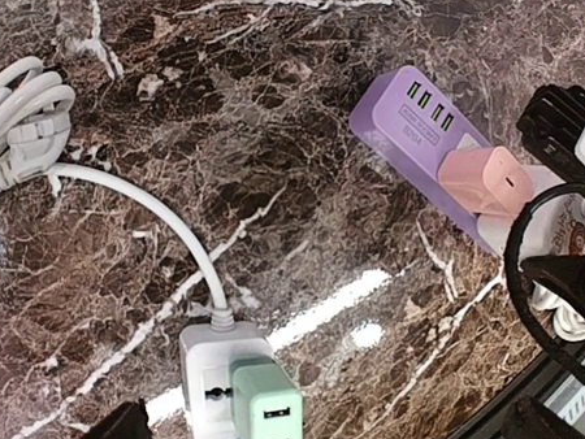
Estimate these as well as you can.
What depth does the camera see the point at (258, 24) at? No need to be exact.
~25 centimeters
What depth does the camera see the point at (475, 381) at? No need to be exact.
~33 centimeters
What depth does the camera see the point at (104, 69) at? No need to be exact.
~23 centimeters
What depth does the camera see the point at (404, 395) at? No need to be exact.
~30 centimeters
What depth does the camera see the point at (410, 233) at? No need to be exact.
~30 centimeters
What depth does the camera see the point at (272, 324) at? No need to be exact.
~27 centimeters
